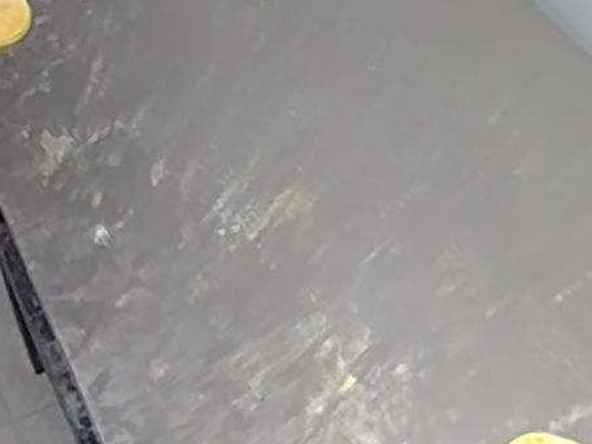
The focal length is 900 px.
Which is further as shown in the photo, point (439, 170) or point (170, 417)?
point (439, 170)

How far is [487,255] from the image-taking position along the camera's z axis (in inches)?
31.42

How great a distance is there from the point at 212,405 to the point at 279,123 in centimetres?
29.9

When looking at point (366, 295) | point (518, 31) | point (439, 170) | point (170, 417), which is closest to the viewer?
point (170, 417)

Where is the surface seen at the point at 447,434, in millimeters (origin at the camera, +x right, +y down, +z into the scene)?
(111, 158, 701)

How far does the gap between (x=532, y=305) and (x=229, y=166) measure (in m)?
0.289

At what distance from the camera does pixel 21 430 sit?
1489mm

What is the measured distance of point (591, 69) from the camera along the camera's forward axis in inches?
36.68

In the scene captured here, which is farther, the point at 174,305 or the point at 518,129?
the point at 518,129

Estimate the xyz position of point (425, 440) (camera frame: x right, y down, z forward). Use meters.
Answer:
(0.094, 0.162, 0.696)

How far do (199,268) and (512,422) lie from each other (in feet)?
0.896

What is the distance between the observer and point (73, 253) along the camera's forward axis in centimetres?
77.1

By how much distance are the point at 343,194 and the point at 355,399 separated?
20.1cm

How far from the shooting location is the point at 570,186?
848mm

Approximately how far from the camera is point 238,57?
0.921 metres

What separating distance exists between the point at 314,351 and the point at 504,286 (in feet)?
0.566

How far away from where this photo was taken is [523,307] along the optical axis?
30.30 inches

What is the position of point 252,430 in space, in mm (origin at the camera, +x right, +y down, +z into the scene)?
(-34, 156, 686)

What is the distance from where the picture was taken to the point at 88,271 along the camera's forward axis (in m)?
0.760

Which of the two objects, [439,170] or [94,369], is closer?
[94,369]

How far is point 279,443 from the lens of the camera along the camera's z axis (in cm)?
68.3

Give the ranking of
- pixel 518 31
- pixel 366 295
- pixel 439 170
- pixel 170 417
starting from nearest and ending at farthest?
pixel 170 417 → pixel 366 295 → pixel 439 170 → pixel 518 31

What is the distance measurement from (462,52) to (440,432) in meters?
0.419
